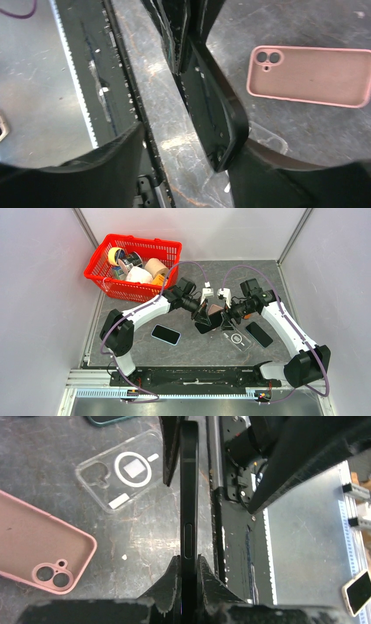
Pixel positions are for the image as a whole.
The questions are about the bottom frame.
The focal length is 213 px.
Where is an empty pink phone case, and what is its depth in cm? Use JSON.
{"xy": [30, 543], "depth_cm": 23.5}
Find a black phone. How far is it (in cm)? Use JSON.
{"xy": [188, 489], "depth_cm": 9.0}
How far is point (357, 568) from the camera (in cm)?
62.9
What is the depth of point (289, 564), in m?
0.464
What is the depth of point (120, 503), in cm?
29.8
